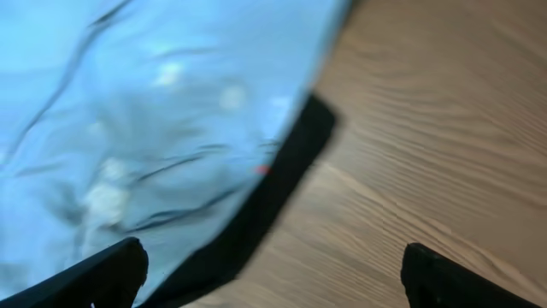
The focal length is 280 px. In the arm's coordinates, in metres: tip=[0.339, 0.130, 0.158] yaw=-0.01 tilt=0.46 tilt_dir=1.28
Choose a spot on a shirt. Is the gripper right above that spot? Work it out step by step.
Shirt: at (146, 112)
Going straight down, the gripper lands at: (248, 189)
Offset right in the image: about -0.088 m
Offset up in the image: about 0.066 m
Image right, in the arm's axes = (cos(yaw), sin(yaw)) = (cos(-0.01), sin(-0.01)) = (1.000, -0.010)
Image up, in the arm's axes = (-sin(yaw), cos(yaw)) = (0.010, 1.000)
Move = offset right * image right + offset up * image up = -0.088 * (1.000, -0.010) + 0.066 * (0.010, 1.000) = (-0.087, 0.067) m
Target = tip + move = (0.339, 0.130) + (-0.087, 0.067) = (0.252, 0.197) m
Distance to move = sqrt((-0.087)^2 + 0.067^2) = 0.110 m
Lined up (within 0.02 m)? 0.110 >= 0.02, so no
